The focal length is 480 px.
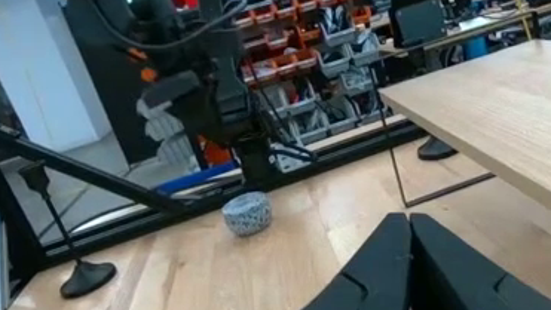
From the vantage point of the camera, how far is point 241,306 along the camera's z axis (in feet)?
1.61

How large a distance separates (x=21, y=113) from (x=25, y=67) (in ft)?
1.38

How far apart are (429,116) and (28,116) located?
5.04m

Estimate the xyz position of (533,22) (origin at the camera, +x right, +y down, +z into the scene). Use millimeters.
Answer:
(1301, -670, 2231)

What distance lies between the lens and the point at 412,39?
240.5 cm

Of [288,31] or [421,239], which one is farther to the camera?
[288,31]

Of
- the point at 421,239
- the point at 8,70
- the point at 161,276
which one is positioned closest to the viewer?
the point at 421,239

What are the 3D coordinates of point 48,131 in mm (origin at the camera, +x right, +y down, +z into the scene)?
(-2062, -223, 4870)

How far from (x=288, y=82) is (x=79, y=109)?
295.4 centimetres

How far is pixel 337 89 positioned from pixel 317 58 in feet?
0.66

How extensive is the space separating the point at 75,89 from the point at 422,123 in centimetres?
490.4

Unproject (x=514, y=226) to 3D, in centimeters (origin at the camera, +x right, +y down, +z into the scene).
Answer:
(23.4, 7.0, 44.0)

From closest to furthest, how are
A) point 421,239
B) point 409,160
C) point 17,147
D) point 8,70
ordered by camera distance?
point 421,239 < point 409,160 < point 17,147 < point 8,70

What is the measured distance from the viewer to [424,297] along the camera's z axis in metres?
0.08

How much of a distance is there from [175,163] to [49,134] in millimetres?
2030

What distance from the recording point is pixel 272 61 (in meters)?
2.59

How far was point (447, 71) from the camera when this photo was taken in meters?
0.49

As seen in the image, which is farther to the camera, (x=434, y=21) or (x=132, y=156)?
(x=132, y=156)

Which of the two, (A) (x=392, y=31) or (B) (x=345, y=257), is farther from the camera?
(A) (x=392, y=31)

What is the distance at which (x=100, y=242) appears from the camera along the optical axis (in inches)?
30.95

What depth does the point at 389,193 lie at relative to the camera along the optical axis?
0.61m

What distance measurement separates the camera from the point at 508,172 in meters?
0.24

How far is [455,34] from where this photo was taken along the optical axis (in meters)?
2.34
